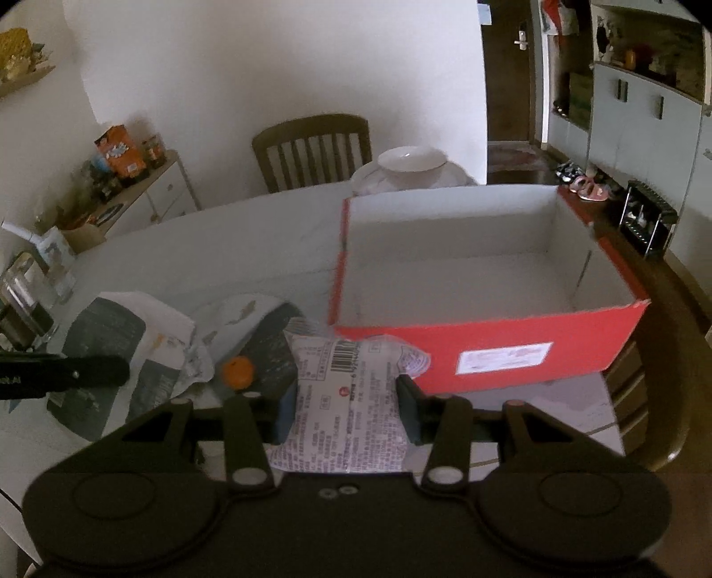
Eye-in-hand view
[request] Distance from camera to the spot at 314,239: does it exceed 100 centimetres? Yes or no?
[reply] No
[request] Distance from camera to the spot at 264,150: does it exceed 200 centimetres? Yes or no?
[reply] No
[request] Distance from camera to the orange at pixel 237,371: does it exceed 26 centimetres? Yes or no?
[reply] Yes
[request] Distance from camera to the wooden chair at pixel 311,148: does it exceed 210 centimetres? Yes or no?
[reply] No
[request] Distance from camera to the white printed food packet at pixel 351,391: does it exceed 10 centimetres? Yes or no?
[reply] Yes
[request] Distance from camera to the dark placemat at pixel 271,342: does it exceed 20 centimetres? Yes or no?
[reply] Yes
